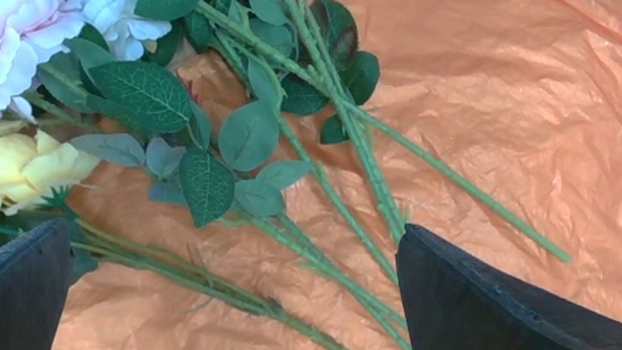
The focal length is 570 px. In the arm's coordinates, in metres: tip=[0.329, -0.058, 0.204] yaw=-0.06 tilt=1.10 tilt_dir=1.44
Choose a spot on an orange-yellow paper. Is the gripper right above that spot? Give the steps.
Orange-yellow paper: at (555, 83)
Spot straight below the gripper: (190, 260)
Offset right in the picture ≈ 0.234 m
Offset up in the picture ≈ 0.115 m
Picture right, in the arm's axes = (cos(yaw), sin(yaw)) = (cos(-0.06), sin(-0.06)) = (0.998, -0.060)
Picture up, in the arm's axes = (-sin(yaw), cos(yaw)) = (0.060, 0.998)
Move = offset right · picture right + offset up · picture up = 0.234 · (0.998, -0.060) + 0.115 · (0.060, 0.998) = (0.240, 0.101) m
Target = tip + move = (0.329, -0.058) + (0.240, 0.101) = (0.569, 0.043) m
Distance to move = √(0.240² + 0.101²) = 0.260 m
Lined up (within 0.02 m)? 0.260 ≥ 0.02, so no
